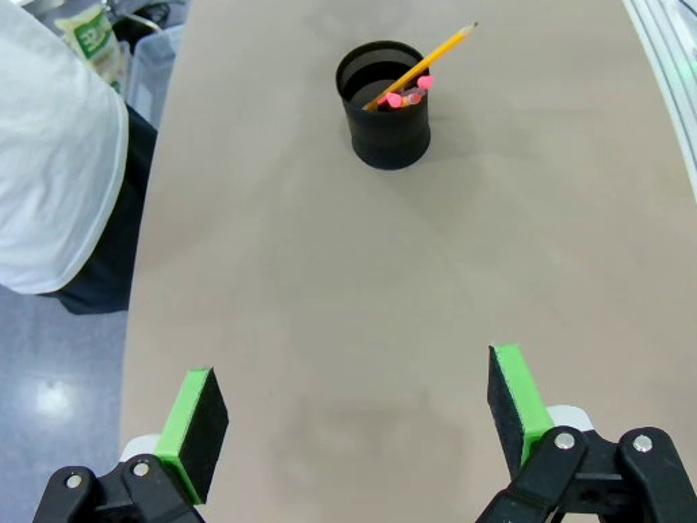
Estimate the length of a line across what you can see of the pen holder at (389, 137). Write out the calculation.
Real size ~ 12.5 cm
Edge pixels: (375, 43), (392, 169)
Size in pixels = sqrt((392 - 375)**2 + (169 - 43)**2) = 127 px
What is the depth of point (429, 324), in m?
0.432
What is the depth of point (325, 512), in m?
0.385
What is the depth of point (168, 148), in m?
0.550
